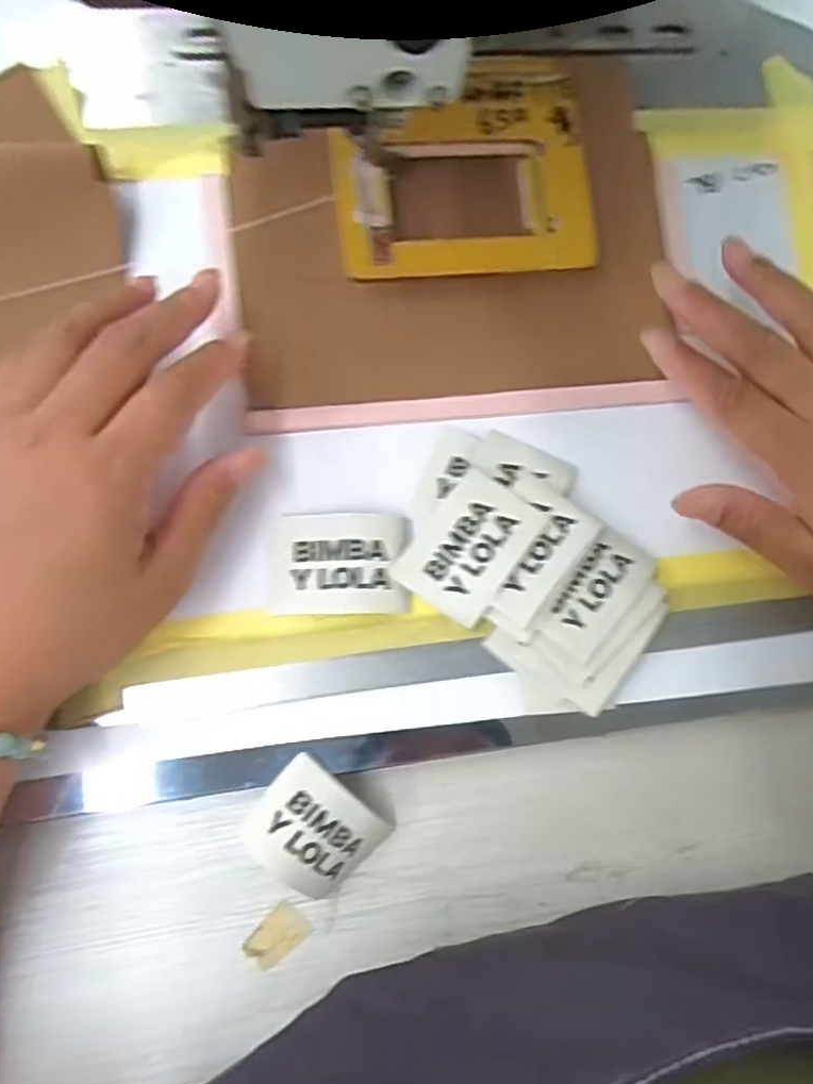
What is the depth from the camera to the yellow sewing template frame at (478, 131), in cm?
29.3
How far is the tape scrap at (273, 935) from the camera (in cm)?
28.7
